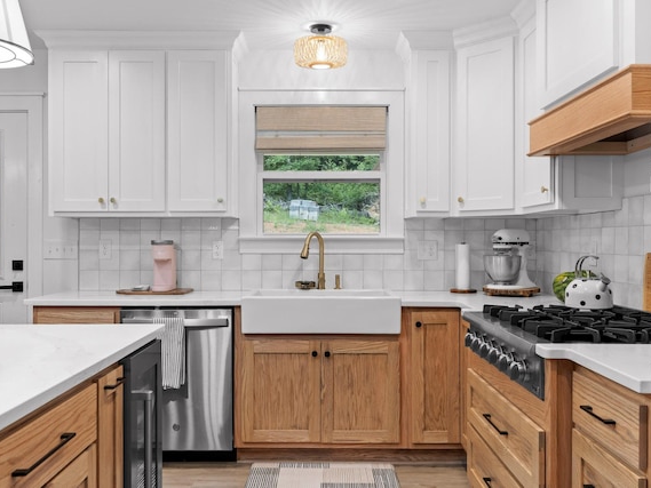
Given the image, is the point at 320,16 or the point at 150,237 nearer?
the point at 320,16

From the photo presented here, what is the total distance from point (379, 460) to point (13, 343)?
222 cm

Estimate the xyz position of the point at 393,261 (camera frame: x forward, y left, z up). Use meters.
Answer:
(3.91, -0.43, -0.11)

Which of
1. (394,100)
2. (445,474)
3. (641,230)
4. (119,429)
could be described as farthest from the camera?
(394,100)

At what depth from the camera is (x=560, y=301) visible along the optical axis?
10.4ft

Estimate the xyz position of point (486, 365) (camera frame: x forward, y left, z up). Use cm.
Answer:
(250, -65, -49)

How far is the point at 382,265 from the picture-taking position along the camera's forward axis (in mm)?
3905

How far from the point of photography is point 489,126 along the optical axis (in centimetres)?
339

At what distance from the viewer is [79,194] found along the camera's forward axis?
356 centimetres

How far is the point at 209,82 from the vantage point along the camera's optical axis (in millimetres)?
3555

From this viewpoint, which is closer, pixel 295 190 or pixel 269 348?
pixel 269 348

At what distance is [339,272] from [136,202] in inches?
51.3

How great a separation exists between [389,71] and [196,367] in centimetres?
214

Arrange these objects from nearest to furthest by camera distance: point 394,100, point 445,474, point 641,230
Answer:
point 641,230 → point 445,474 → point 394,100

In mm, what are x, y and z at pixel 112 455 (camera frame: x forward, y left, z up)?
(1683, 583, -580)

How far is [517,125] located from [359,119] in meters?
1.01

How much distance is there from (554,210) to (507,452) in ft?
4.04

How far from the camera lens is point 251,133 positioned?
388 centimetres

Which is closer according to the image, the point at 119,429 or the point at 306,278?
the point at 119,429

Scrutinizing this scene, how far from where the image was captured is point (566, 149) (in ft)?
8.18

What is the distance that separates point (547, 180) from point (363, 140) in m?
1.33

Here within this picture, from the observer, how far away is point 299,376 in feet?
10.7

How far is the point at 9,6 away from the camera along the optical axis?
4.46 ft
